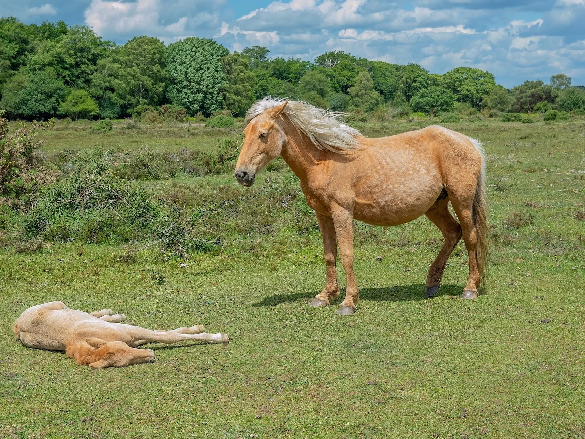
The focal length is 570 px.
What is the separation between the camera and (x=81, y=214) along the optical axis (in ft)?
40.8

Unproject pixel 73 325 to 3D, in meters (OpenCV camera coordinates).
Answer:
(-2.47, 1.19, 6.46)

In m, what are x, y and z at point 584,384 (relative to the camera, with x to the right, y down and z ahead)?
(2.73, 1.54, 5.35)

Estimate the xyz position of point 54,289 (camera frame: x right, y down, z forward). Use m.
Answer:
(-3.86, 1.14, 9.30)

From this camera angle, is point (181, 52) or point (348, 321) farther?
point (181, 52)

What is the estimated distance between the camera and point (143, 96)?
6756cm

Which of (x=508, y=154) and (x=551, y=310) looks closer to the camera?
(x=551, y=310)

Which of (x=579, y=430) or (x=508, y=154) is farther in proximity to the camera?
(x=508, y=154)

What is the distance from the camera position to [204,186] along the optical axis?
17219mm

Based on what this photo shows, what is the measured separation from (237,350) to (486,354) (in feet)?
8.99

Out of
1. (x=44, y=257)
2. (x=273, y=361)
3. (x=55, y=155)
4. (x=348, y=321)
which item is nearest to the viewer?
(x=273, y=361)

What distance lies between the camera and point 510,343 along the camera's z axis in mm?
6480

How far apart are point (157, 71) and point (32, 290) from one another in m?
62.2

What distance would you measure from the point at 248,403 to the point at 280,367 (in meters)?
0.89

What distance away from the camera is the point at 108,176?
13.1 meters

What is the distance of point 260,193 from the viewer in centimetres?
1584

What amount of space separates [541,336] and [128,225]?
8.70 m

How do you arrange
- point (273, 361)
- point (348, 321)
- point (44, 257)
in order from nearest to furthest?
point (273, 361) → point (348, 321) → point (44, 257)

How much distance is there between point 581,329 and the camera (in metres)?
6.80

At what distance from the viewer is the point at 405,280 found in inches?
380

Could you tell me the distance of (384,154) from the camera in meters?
8.06

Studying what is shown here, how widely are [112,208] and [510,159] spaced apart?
1658 cm

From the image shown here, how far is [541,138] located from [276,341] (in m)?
28.2
